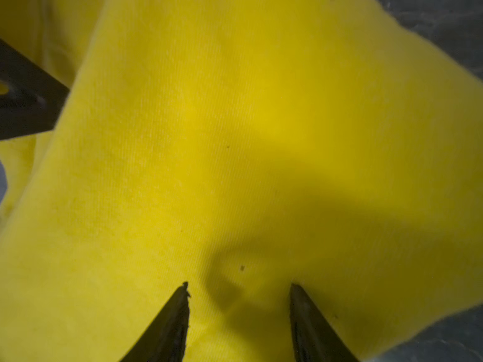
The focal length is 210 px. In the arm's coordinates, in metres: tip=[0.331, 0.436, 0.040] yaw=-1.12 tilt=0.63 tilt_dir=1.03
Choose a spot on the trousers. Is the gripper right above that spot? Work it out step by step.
Trousers: at (228, 160)
Where the gripper would land: (241, 295)
Offset right in the picture: about -0.002 m
Offset up in the picture: about 0.060 m
Picture right, in the arm's axes = (cos(yaw), sin(yaw)) = (cos(-1.12), sin(-1.12)) = (0.436, -0.900)
Picture up, in the arm's axes = (-sin(yaw), cos(yaw)) = (0.900, 0.436)
Move = offset right * picture right + offset up * picture up = -0.002 * (0.436, -0.900) + 0.060 * (0.900, 0.436) = (0.053, 0.028) m
New position = tip + move = (0.331, 0.436) + (0.053, 0.028) = (0.384, 0.464) m
Length of the move = sqrt(0.053^2 + 0.028^2) = 0.060 m
Lined up (within 0.02 m)? 0.060 >= 0.02, so no
